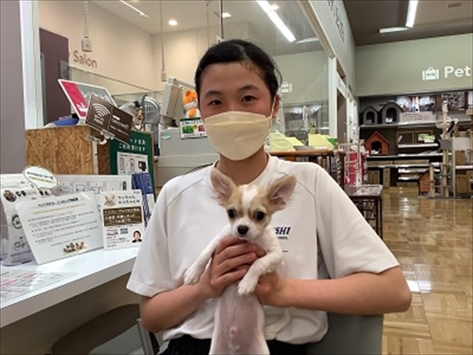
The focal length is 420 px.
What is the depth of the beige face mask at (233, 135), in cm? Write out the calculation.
Endpoints: (202, 122), (272, 122)
True size ≈ 13.1 cm
Size in pixels = 272 − 202 = 70 px
Depth = focal length × true size / size in pixels = 420 × 13.1 / 70 = 78.6 cm
